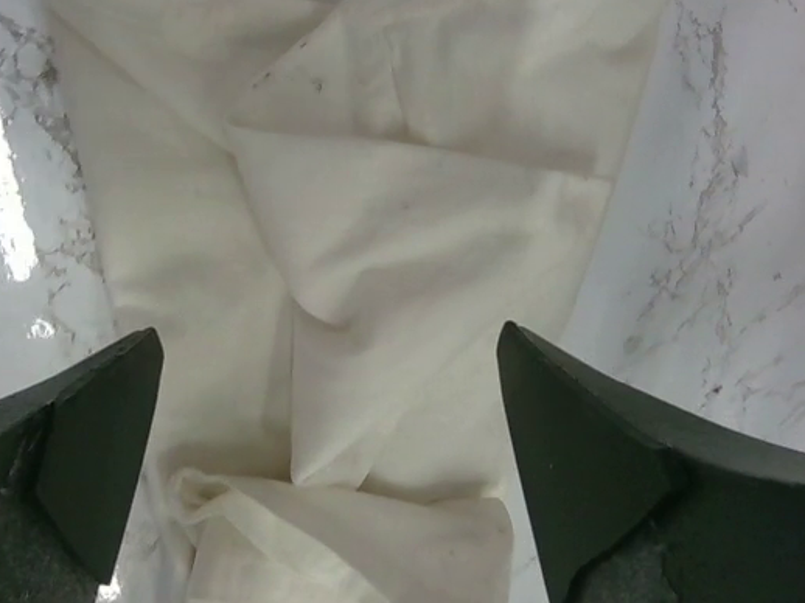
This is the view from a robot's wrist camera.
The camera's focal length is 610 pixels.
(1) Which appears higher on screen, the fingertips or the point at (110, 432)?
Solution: the fingertips
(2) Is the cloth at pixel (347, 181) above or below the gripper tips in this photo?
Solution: above
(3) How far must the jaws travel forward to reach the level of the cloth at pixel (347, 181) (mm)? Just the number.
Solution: 63
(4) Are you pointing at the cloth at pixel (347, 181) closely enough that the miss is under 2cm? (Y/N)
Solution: Y
